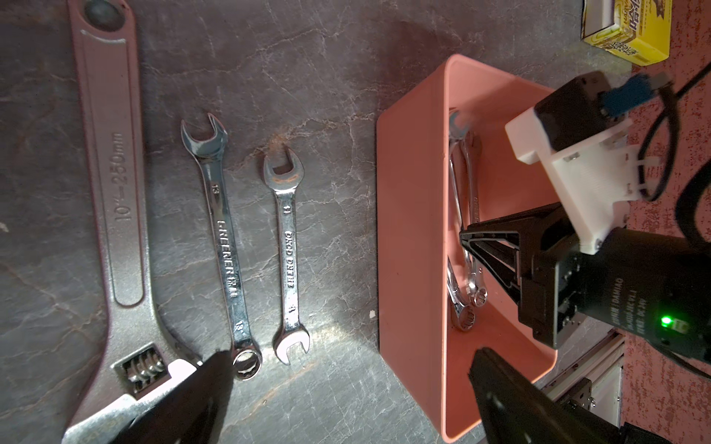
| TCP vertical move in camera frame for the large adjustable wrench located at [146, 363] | down |
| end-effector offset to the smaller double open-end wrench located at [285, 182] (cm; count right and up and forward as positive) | -4.9, 3.0, 10.9 |
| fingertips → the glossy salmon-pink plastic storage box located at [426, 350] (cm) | 9.6 |
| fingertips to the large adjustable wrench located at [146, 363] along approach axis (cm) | 3.1 |
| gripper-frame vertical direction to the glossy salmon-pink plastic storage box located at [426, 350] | down |
